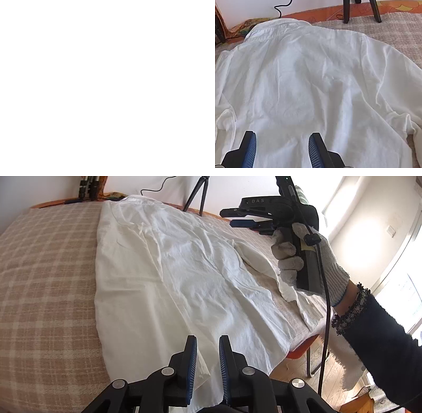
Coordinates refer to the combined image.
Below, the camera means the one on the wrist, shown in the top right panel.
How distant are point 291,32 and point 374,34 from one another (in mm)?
170

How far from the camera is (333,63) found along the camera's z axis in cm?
29.0

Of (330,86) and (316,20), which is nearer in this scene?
(330,86)

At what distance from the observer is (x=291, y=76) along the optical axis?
294 mm

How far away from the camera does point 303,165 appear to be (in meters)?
0.195

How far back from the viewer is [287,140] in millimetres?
223

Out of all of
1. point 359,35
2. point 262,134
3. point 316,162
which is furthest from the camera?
point 359,35

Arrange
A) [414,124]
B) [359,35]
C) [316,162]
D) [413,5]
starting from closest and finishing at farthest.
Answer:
[316,162] < [414,124] < [359,35] < [413,5]

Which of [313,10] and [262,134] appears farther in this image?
[313,10]

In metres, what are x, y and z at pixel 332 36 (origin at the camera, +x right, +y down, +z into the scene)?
(0.028, -0.089, 0.332)

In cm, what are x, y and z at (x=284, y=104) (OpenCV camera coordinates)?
(-4.9, 3.1, 26.3)

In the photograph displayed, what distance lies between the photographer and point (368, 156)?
7.20 inches

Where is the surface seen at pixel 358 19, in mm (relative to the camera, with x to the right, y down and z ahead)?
(91, -138, 371)

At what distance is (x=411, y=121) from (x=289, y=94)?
0.178 m

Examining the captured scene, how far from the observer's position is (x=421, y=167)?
165 millimetres

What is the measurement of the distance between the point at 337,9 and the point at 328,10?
0.075ft

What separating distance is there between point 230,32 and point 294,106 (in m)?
0.344

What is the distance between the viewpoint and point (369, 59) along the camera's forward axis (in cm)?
28.0

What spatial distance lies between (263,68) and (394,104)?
0.748 feet

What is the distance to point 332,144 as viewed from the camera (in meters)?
0.203

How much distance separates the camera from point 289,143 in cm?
21.9

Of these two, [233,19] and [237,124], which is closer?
[237,124]

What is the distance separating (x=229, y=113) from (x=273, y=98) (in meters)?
0.075
